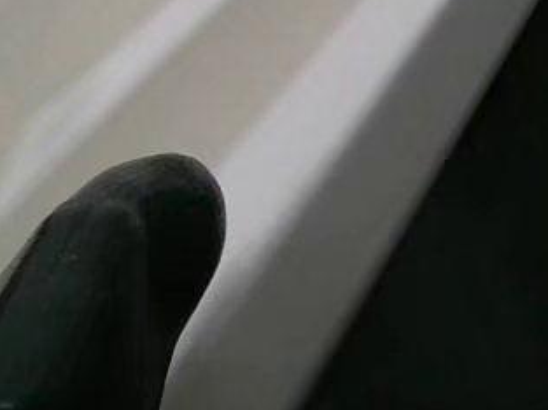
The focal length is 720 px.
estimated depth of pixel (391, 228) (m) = 0.15
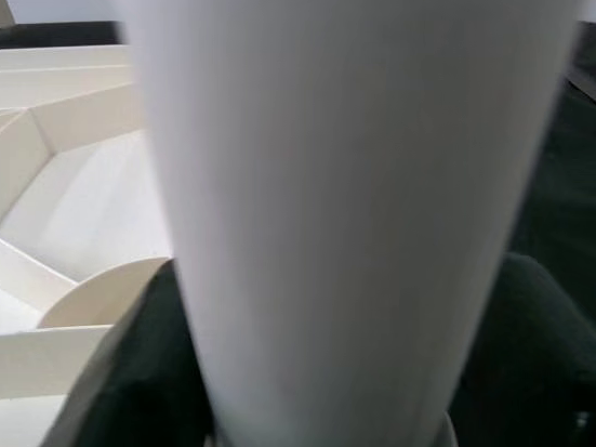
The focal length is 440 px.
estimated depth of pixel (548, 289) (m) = 0.07
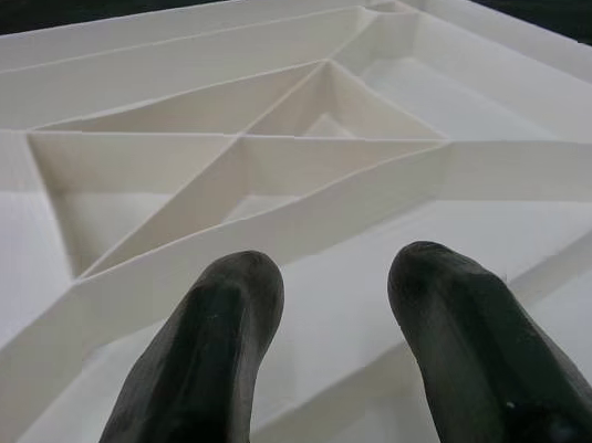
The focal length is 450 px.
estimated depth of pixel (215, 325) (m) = 0.07
